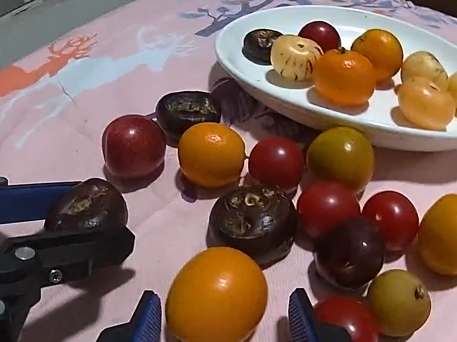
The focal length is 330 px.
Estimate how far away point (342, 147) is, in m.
0.16
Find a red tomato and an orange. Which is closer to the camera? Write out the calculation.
Red tomato: at (388, 210), depth ~ 14.0 cm
Orange: at (217, 296), depth ~ 11.0 cm
Comparison: 11.0 < 14.0
Closer to the camera: orange
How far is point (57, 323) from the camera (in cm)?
13.3
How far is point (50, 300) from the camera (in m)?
0.14
